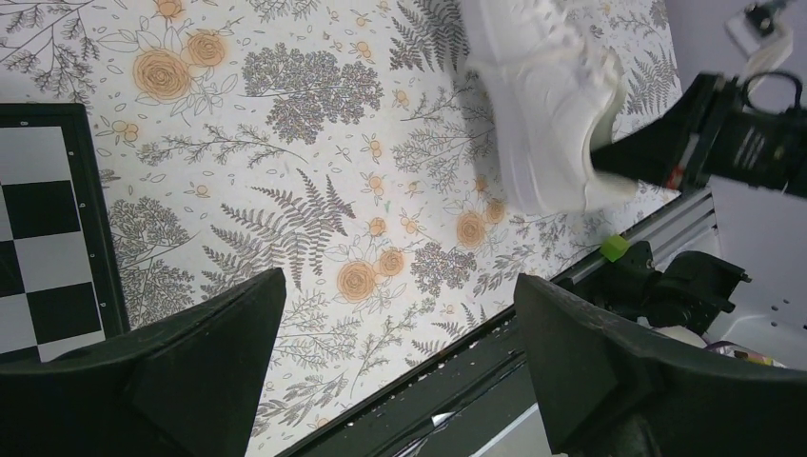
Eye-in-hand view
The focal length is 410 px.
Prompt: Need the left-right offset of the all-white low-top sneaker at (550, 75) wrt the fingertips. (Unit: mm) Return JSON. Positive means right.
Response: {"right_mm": 132}

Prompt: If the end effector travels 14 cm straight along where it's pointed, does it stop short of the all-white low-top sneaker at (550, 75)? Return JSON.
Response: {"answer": true}

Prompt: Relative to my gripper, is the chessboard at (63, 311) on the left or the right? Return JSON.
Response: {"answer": "left"}

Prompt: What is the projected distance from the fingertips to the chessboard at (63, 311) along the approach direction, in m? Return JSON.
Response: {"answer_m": 0.054}

